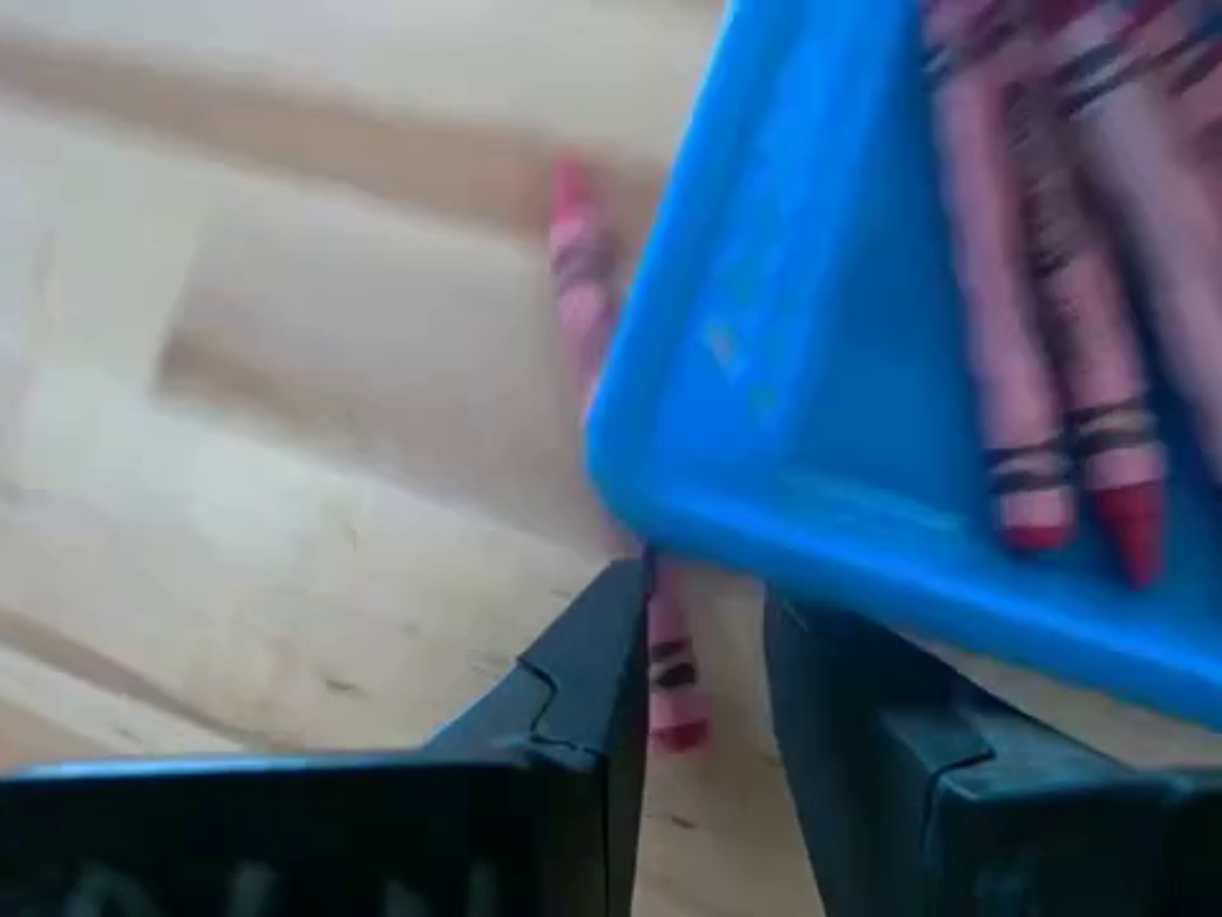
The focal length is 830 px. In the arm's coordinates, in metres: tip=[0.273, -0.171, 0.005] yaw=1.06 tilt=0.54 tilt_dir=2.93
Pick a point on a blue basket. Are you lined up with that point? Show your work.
Blue basket: at (787, 454)
Spot straight below the gripper: (735, 595)
Gap right in the image ~ 0.008 m
Gap up in the image ~ 0.021 m
Image right, in the arm's axes = (cos(yaw), sin(yaw)) = (cos(1.06), sin(1.06)) = (0.489, 0.872)
Image up, in the arm's axes = (-sin(yaw), cos(yaw)) = (-0.872, 0.489)
Move = gap right * image right + gap up * image up = 0.008 * (0.489, 0.872) + 0.021 * (-0.872, 0.489) = (-0.014, 0.017) m
Target = tip + move = (0.273, -0.171) + (-0.014, 0.017) = (0.259, -0.154) m
Distance to move = sqrt((-0.014)**2 + 0.017**2) = 0.022 m
Lined up (within 0.02 m)? 0.022 >= 0.02, so no
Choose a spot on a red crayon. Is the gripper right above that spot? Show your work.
Red crayon: at (1116, 103)
Spot straight below the gripper: (735, 595)
Gap right in the image ~ 0.053 m
Gap up in the image ~ 0.067 m
Image right, in the arm's axes = (cos(yaw), sin(yaw)) = (cos(1.06), sin(1.06)) = (0.489, 0.872)
Image up, in the arm's axes = (-sin(yaw), cos(yaw)) = (-0.872, 0.489)
Move = gap right * image right + gap up * image up = 0.053 * (0.489, 0.872) + 0.067 * (-0.872, 0.489) = (-0.033, 0.079) m
Target = tip + move = (0.273, -0.171) + (-0.033, 0.079) = (0.240, -0.092) m
Distance to move = sqrt((-0.033)**2 + 0.079**2) = 0.086 m
Lined up (within 0.02 m)? 0.086 >= 0.02, so no
